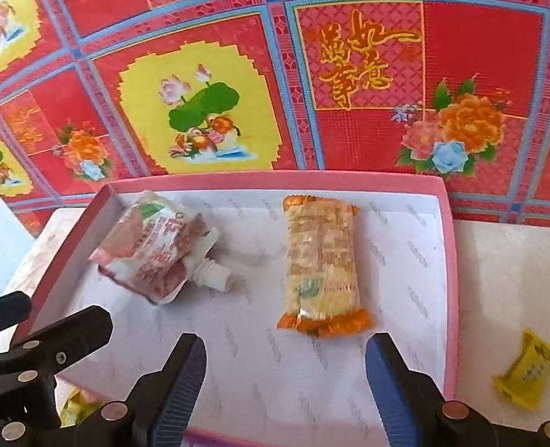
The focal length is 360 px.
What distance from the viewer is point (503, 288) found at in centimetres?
18.3

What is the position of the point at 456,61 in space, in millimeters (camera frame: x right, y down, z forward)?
(93, -85, 156)

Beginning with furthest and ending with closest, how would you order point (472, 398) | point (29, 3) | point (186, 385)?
point (29, 3), point (472, 398), point (186, 385)

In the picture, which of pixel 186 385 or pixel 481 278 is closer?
pixel 186 385

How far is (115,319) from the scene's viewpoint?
0.751 ft

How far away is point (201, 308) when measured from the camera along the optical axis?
21.8 cm

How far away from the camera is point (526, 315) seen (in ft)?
0.546

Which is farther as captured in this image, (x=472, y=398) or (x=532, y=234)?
(x=532, y=234)

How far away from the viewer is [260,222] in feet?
0.850

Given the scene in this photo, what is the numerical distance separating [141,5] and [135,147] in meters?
0.118

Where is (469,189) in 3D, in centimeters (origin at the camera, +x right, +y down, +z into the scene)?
(12.8, -2.4, 21.3)

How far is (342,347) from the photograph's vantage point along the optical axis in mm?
182

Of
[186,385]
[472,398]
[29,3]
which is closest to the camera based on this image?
[186,385]

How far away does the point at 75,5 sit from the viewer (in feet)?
0.578

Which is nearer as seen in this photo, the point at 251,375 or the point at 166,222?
the point at 251,375

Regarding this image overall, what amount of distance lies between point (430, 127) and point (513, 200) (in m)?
0.084

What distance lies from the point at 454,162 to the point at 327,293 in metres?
0.114

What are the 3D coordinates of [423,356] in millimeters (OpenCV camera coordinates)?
(77, 68, 166)

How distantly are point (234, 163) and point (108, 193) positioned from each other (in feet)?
0.425

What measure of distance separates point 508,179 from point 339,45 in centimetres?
13.6

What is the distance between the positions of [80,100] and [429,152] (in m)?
0.251

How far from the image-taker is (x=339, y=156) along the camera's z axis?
22.7 cm

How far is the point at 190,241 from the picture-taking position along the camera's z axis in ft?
0.759
